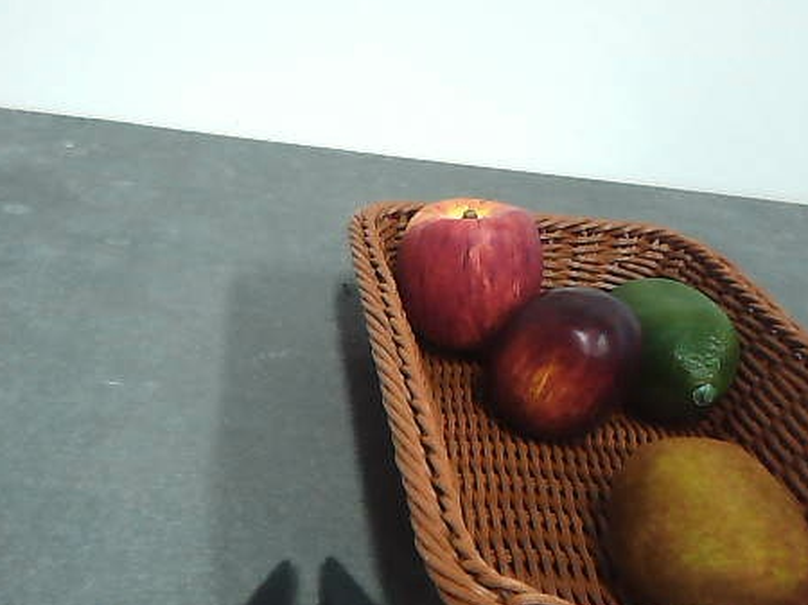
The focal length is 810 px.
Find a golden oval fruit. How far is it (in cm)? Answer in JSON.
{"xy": [708, 528], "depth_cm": 26.0}
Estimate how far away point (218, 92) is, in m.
0.685
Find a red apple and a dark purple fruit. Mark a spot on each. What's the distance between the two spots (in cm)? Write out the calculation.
Red apple: at (467, 271), depth ≈ 36.9 cm
Dark purple fruit: at (564, 361), depth ≈ 32.5 cm
Gap in the image plane ≈ 5.2 cm
Depth gap = 36.9 - 32.5 = 4.4 cm
Total distance = √(gap in the image plane² + depth gap²) = √(5.2² + 4.4²) = 6.8 cm
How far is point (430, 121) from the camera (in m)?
0.706
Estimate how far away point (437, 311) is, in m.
0.382
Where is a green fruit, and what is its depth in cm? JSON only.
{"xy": [677, 345], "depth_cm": 35.1}
